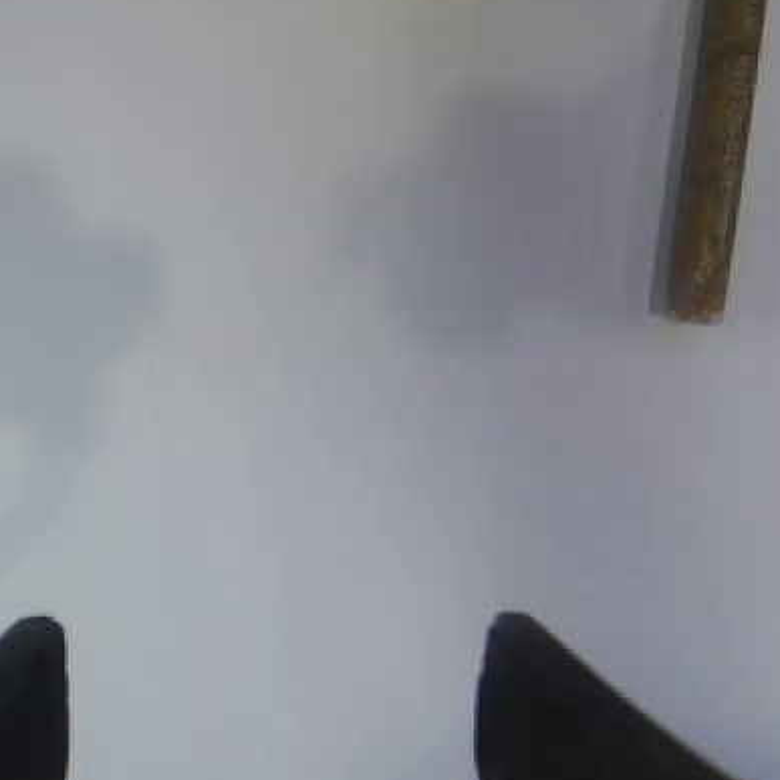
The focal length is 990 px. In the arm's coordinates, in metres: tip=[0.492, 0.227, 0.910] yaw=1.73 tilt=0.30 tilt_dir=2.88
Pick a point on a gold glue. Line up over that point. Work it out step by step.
Gold glue: at (716, 136)
Where the gripper would land: (198, 494)
Offset right in the image ≈ 0.132 m
Offset up in the image ≈ 0.094 m
Image right, in the arm's axes = (cos(yaw), sin(yaw)) = (cos(1.73), sin(1.73)) = (-0.159, 0.987)
Image up, in the arm's axes = (-sin(yaw), cos(yaw)) = (-0.987, -0.159)
Move = offset right × image right + offset up × image up = 0.132 × (-0.159, 0.987) + 0.094 × (-0.987, -0.159) = (-0.114, 0.115) m
New position = tip + move = (0.492, 0.227) + (-0.114, 0.115) = (0.378, 0.342) m
Distance to move = √((-0.114)² + 0.115²) = 0.162 m
Lined up already (within 0.02 m)? 0.162 ≥ 0.02, so no
